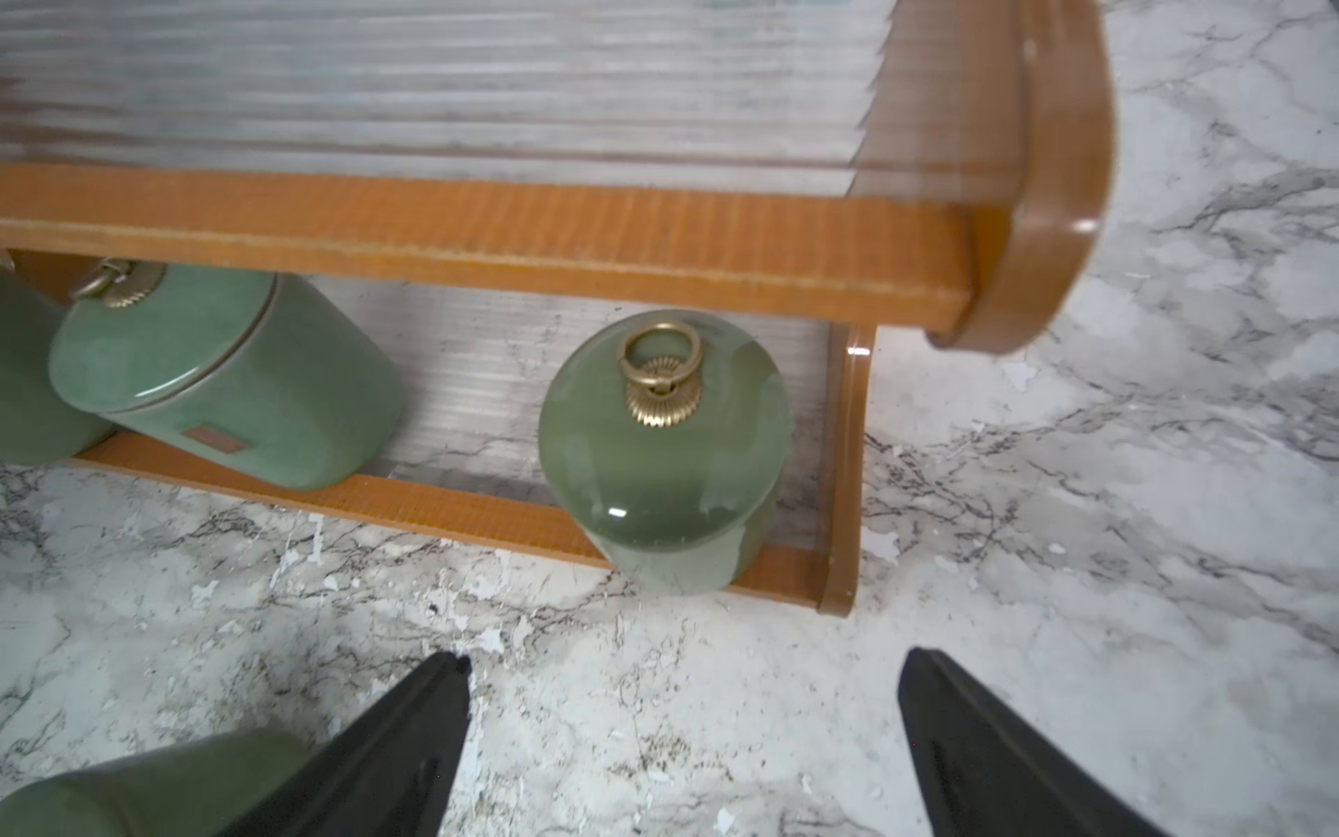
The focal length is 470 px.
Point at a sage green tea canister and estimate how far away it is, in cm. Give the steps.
Location: (667, 405)
Edges: (540, 415), (780, 479)
Apparent size = √((780 − 540)² + (479 − 415)²) = 248 px
Physical size ≈ 7.1 cm
Distance = focal length × physical size ÷ apparent size = 470 × 7.1 ÷ 248 = 13.5 cm
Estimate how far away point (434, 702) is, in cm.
8.7
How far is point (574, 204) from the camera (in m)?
0.091
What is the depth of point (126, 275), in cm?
16.3
